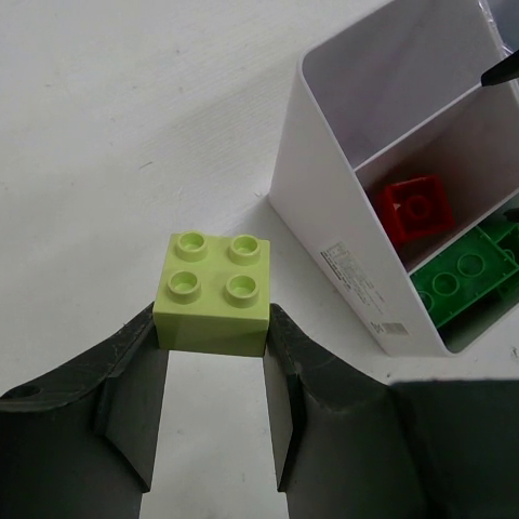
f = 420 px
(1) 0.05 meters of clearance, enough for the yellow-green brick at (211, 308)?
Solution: yes
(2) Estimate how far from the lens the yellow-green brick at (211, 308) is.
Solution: approximately 0.116 meters
